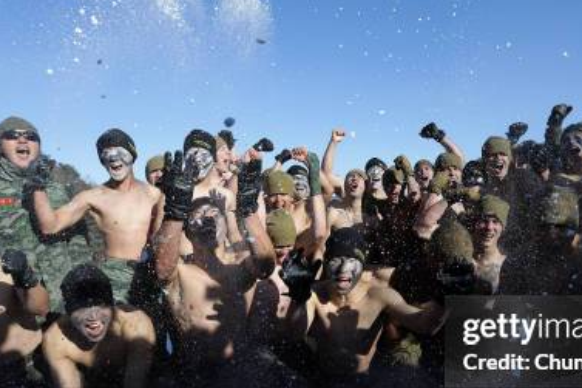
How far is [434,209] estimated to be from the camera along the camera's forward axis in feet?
13.6

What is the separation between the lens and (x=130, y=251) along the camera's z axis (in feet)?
13.1

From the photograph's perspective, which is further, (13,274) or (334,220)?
(334,220)

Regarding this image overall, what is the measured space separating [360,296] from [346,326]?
0.21 metres

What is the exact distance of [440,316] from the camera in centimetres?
276

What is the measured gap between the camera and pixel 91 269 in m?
2.94

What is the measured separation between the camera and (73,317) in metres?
2.90

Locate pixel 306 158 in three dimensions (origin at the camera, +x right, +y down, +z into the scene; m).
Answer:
(0.16, -0.33, 4.84)

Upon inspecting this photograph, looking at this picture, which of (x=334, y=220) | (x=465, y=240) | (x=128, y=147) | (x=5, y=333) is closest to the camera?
(x=465, y=240)

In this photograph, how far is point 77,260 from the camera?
4.31 meters

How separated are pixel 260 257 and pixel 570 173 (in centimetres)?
295

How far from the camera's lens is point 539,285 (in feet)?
9.58

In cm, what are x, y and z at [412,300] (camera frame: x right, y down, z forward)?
(83, 73, 329)

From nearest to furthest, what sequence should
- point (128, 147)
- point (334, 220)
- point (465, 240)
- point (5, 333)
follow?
point (465, 240)
point (5, 333)
point (128, 147)
point (334, 220)

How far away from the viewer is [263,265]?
327cm

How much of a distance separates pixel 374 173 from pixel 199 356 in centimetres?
297

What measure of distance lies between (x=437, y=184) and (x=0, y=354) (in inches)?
137

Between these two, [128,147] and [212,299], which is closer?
[212,299]

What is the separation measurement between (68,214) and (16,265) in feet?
3.56

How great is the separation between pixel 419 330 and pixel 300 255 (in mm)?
847

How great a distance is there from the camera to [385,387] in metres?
2.97

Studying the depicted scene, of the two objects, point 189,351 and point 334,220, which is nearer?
point 189,351

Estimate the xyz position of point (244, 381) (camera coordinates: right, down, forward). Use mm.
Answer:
(-291, 1194, 3172)
